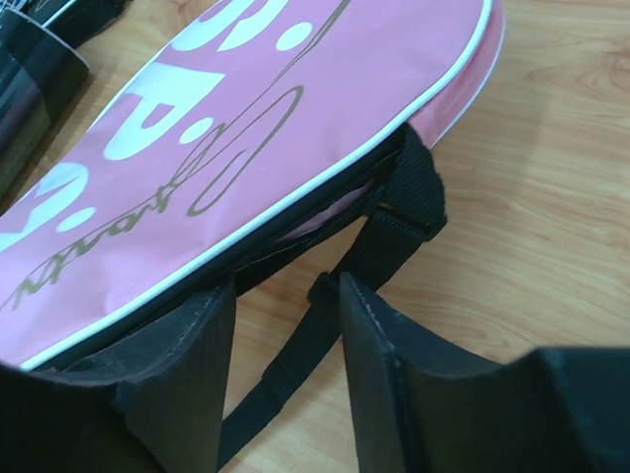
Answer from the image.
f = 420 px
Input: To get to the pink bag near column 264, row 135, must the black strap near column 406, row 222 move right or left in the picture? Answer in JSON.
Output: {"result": "left"}
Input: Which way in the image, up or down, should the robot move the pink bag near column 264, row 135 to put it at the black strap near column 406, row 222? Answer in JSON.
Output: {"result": "down"}
